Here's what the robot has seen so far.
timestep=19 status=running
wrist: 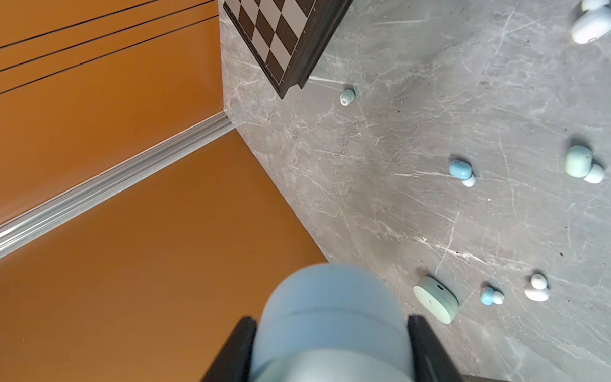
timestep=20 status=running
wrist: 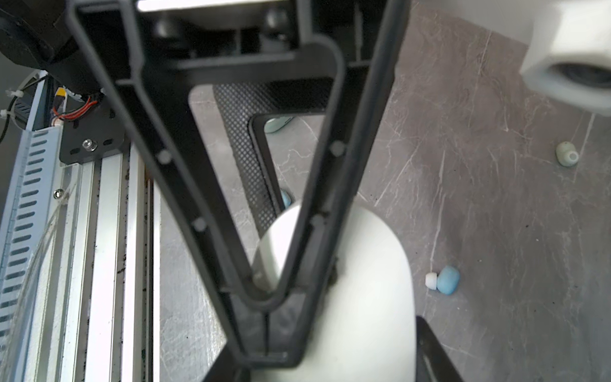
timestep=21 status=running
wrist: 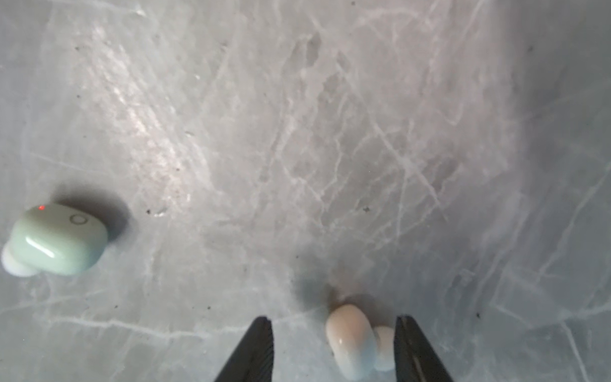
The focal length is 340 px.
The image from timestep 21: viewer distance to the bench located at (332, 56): 8cm
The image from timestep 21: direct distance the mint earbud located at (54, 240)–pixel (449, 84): 11cm
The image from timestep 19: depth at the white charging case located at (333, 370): 8cm
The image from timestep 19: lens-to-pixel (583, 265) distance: 27cm
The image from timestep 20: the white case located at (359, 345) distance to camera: 8cm
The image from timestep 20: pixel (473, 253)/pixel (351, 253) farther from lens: pixel (473, 253)
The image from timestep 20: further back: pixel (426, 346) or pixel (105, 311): pixel (105, 311)
